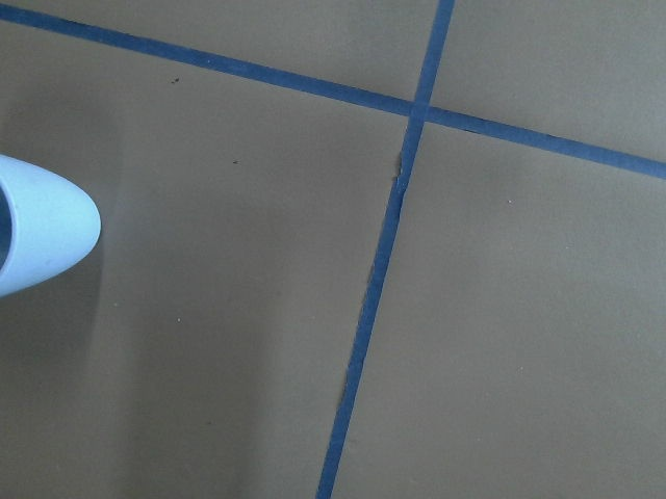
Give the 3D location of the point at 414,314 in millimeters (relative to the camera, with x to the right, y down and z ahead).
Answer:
(54, 45, 325)

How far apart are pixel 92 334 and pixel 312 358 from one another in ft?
0.491

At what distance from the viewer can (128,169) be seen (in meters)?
0.318

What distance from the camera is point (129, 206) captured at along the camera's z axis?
320 mm

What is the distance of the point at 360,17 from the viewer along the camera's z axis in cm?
31.3

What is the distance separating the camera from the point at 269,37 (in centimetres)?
31.4

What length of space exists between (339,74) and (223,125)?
0.083m

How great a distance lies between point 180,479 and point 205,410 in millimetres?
52

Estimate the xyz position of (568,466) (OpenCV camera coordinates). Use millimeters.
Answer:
(162, 151, 331)

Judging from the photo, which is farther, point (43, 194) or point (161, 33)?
point (161, 33)

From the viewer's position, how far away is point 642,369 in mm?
327

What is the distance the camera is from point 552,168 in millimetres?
319

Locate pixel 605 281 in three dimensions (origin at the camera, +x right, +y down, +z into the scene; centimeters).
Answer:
(18.2, 2.2, 32.4)

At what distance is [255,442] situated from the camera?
0.330 meters

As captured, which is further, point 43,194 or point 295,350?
point 295,350

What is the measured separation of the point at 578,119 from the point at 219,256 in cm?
25.5

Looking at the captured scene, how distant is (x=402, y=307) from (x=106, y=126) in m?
0.230

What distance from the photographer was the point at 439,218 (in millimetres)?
321

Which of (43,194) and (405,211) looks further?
(405,211)

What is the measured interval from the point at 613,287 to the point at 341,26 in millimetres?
251

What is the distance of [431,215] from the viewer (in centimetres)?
32.1
